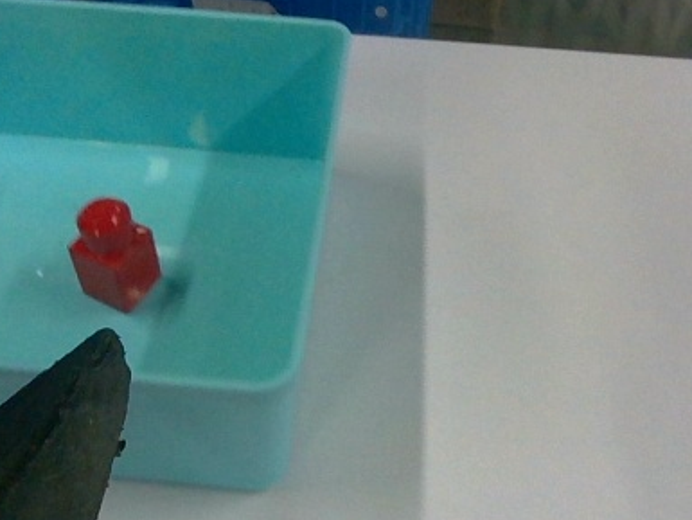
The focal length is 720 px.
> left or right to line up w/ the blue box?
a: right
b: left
b
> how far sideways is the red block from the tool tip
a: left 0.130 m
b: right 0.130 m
a
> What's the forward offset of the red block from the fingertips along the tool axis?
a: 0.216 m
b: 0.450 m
a
